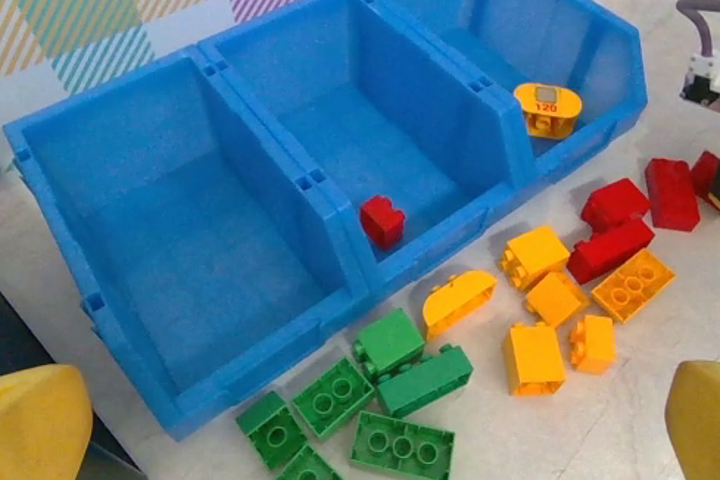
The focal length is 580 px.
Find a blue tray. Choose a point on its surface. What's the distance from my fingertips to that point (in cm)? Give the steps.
Where the fingertips would meet: pixel (376, 395), depth ≈ 9.3 cm
Blue tray: pixel (200, 183), depth ≈ 51.4 cm
Ahead = object depth − fingertip depth = 51.4 − 9.3 = 42.1 cm
Right of the fingertips ≈ -15.2 cm
Down from the fingertips ≈ -3.0 cm
Straight-line distance = √(ahead² + right² + down²) = √(42.1² + (-15.2)² + (-3.0)²) = 44.9 cm
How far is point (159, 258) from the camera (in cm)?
46.9
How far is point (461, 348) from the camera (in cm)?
42.7
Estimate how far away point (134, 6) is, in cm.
51.9
